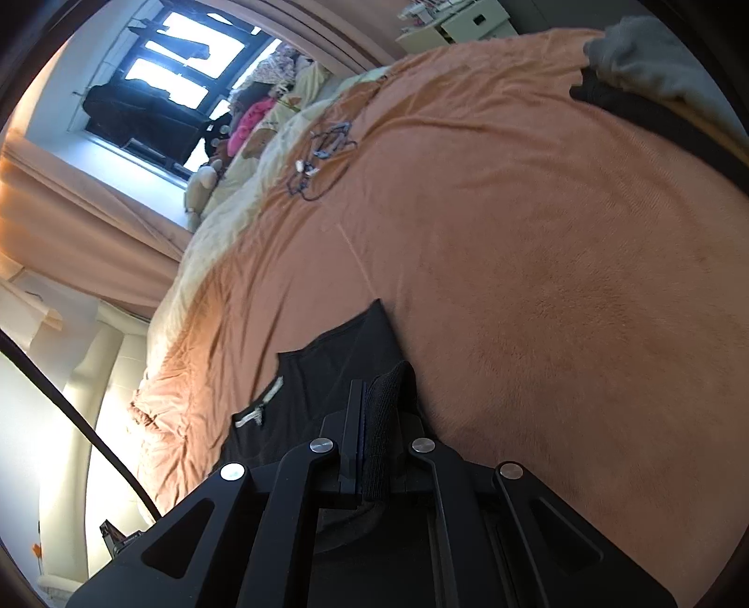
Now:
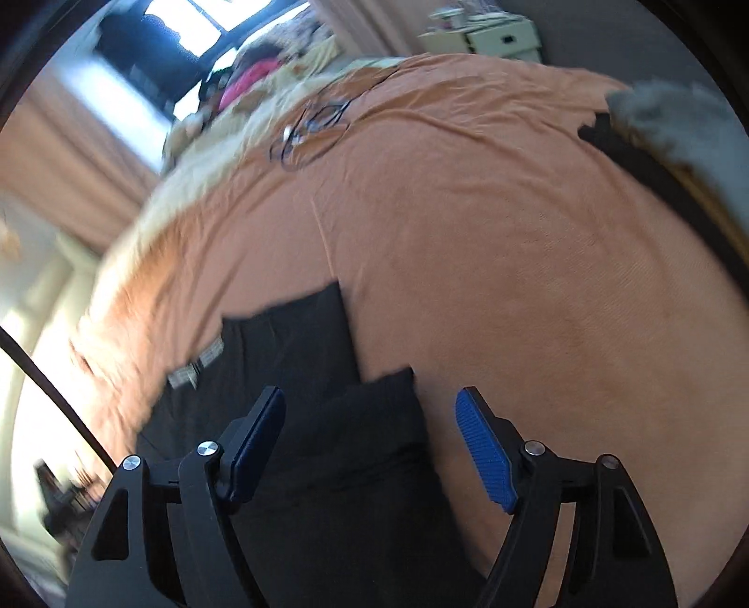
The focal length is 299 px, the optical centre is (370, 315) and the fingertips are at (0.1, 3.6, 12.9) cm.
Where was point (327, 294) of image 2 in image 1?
[372, 313]
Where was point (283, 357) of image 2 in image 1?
[341, 380]
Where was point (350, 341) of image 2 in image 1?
[402, 354]
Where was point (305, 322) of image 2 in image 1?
[356, 343]
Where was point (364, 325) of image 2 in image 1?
[412, 336]
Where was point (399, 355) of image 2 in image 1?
[449, 358]
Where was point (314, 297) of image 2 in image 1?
[361, 318]
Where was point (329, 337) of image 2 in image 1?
[378, 358]
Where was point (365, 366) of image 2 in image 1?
[420, 375]
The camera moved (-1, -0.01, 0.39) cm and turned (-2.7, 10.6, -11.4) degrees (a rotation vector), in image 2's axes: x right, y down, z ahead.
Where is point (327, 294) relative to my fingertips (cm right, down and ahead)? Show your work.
In image 1: (372, 313)
Lens distortion: too large to triangulate
Estimated depth: about 30.5 cm
Right of the camera = (x - centre x) * depth / focal length = (327 - 370) * 30.5 / 299 = -4.4 cm
Down from the camera = (y - centre y) * depth / focal length = (294 - 315) * 30.5 / 299 = -2.1 cm
Offset = (right, down, depth) - fingertips = (-4.4, -2.1, 30.5) - (0.1, 3.6, 12.9) = (-4.5, -5.7, 17.6) cm
Would the fingertips close on that exact spot? no
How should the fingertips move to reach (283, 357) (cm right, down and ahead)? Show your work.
In image 1: (341, 380)
Lens distortion: too large to triangulate
Estimated depth: about 29.9 cm
Right of the camera: about -9.1 cm
Down from the camera: about 4.3 cm
Offset = (right, down, depth) - fingertips = (-9.1, 4.3, 29.9) - (0.1, 3.6, 12.9) = (-9.2, 0.7, 17.0) cm
Would the fingertips close on that exact spot? no
